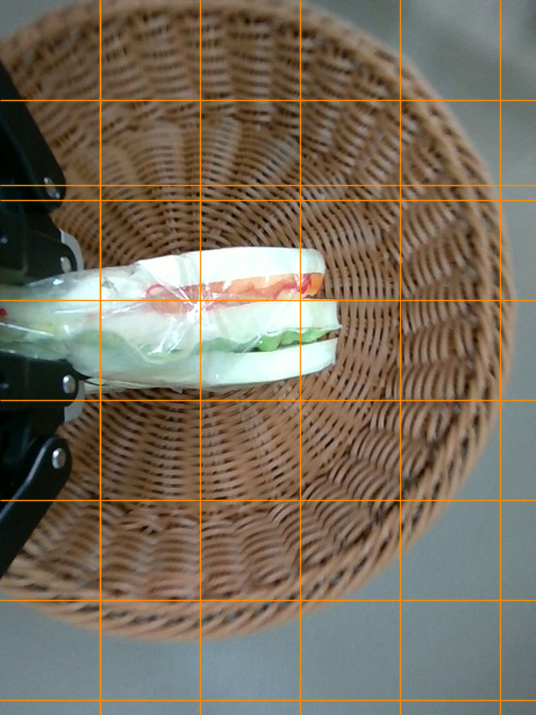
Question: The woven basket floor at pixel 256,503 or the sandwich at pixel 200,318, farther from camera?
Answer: woven basket floor

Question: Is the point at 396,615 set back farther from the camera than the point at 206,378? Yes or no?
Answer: yes

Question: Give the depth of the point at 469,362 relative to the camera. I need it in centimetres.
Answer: 19

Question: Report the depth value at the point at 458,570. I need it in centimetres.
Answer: 24

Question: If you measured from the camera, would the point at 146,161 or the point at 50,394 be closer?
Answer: point at 50,394

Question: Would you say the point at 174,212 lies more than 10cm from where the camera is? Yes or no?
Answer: yes

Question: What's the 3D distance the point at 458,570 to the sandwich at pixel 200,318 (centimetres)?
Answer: 21

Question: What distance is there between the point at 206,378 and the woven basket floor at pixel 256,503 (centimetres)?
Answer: 11

